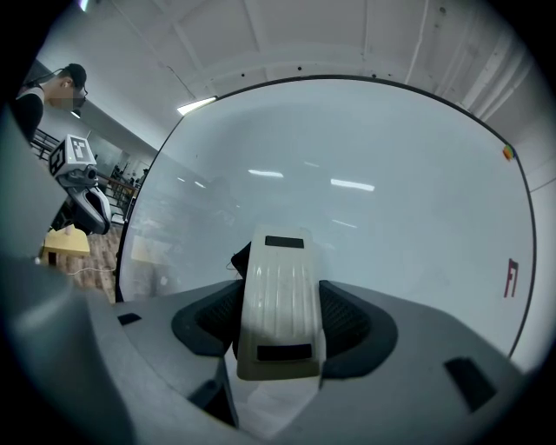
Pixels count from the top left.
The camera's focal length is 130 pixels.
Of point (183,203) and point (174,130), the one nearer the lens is point (183,203).
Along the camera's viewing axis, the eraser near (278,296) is 7.5 cm out.
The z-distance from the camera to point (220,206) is 18.7 cm.
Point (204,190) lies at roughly 21.1 cm from the camera.
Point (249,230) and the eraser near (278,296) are 9.7 cm apart.
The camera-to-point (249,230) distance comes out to 15.8 cm.
